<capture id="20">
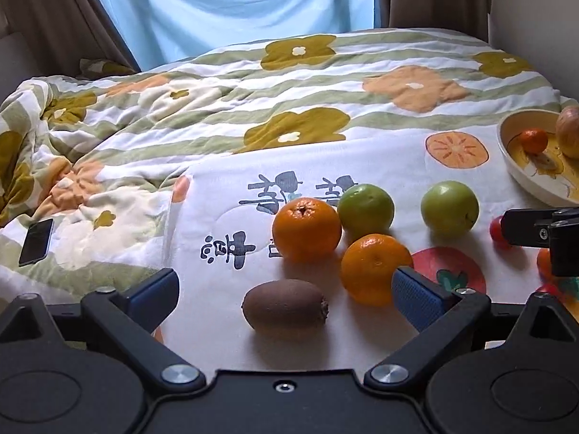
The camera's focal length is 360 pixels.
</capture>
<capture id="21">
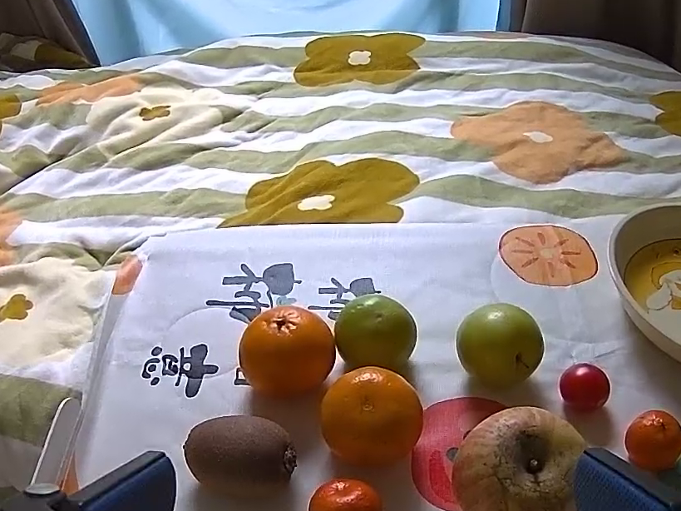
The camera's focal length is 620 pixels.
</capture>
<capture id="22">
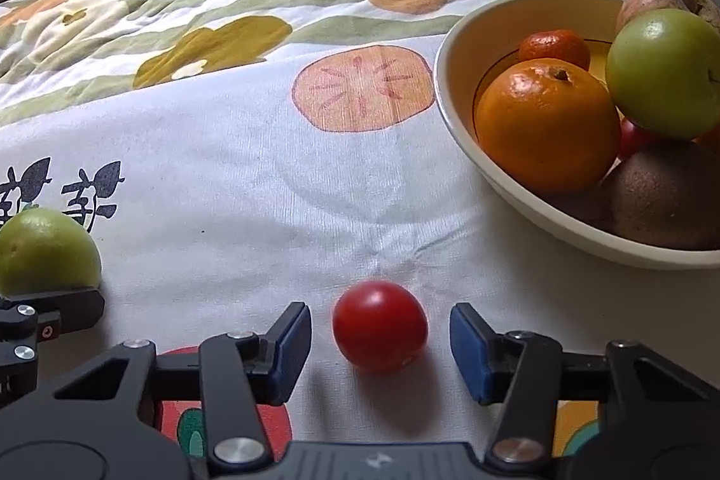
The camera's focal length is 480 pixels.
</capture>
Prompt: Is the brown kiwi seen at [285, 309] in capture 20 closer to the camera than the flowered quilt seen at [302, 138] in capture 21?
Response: Yes.

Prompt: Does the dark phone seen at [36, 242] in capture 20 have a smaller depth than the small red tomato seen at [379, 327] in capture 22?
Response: No.

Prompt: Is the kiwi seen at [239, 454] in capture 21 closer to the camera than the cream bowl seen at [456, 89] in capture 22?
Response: No.

